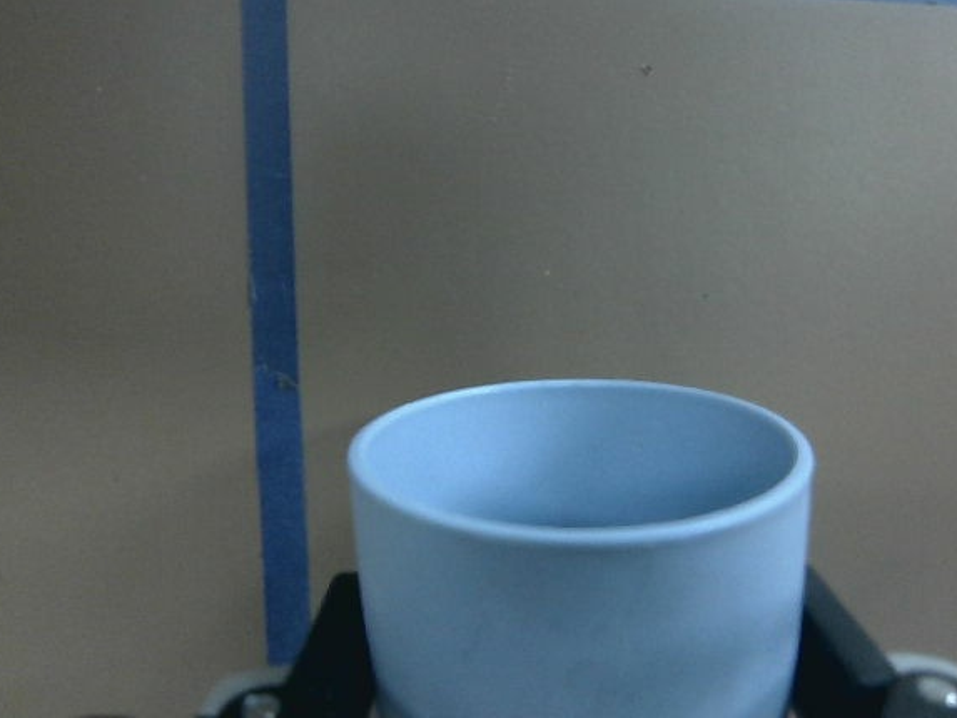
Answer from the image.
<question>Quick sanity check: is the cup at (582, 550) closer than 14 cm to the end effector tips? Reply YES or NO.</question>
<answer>YES.</answer>
